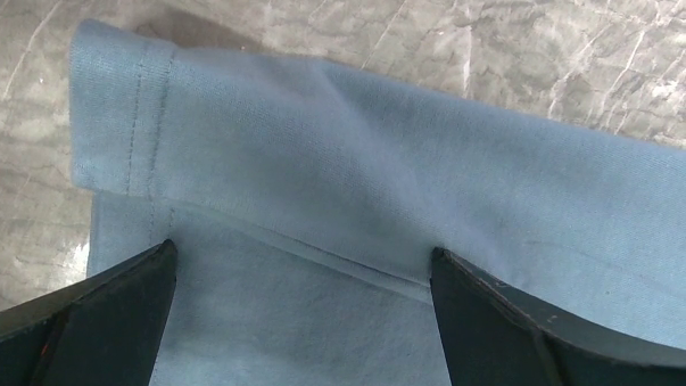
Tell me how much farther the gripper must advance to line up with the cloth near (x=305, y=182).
0.017 m.
